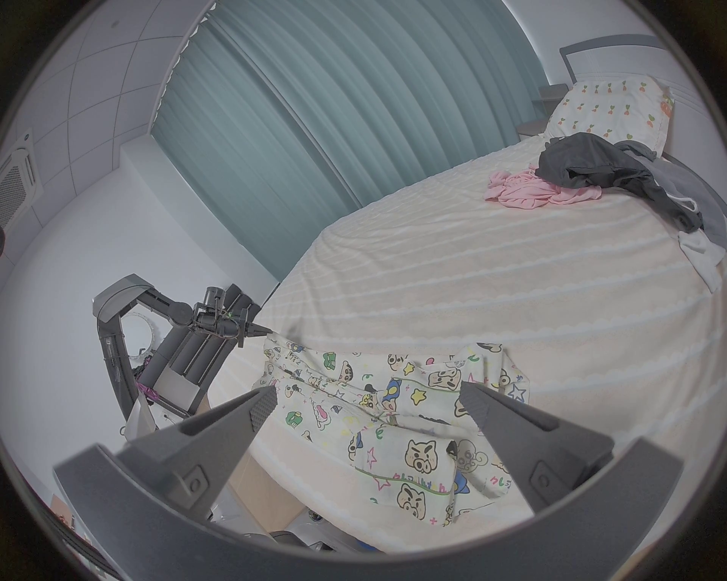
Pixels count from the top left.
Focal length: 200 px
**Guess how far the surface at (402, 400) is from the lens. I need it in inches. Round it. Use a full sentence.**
The camera is separated from the surface at (402, 400) by 10 in.

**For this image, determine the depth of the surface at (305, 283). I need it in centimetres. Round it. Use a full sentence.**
Seen from the camera, the surface at (305, 283) lies at a depth of 90 cm.

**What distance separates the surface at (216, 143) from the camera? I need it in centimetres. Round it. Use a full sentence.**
Seen from the camera, the surface at (216, 143) lies at a depth of 136 cm.

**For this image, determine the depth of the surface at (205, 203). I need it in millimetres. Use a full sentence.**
The surface at (205, 203) has a depth from the camera of 1917 mm.

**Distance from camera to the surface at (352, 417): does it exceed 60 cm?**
No

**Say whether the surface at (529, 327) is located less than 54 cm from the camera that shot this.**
Yes

